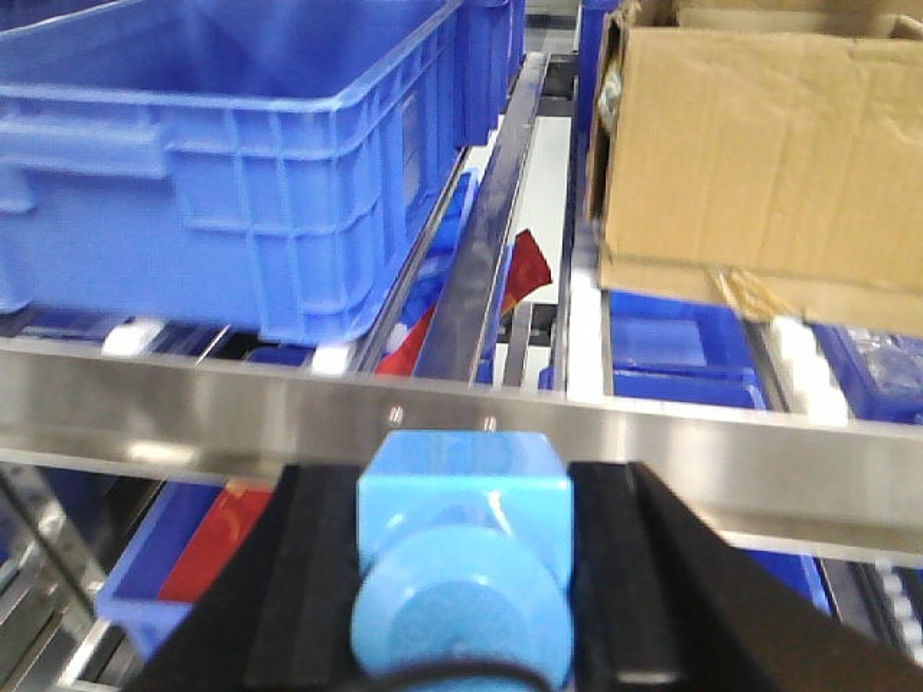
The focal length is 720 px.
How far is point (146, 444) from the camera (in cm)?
48.4
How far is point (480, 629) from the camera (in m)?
0.089
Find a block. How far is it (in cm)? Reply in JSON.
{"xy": [462, 534], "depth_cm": 9.5}
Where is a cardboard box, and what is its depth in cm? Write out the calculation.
Position in the image: (765, 144)
Opposite edges: (751, 318), (769, 33)
Size in the image = √((769 - 751)² + (318 - 33)²) = 286 px
True size ≈ 19.3 cm
Distance = focal length · true size / size in the image = 720 · 19.3 / 286 = 48.6 cm
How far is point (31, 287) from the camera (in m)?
0.525
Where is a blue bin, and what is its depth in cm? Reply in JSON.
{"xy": [217, 144], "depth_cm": 42.3}
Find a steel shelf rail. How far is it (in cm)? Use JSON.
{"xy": [173, 391], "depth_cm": 45.6}
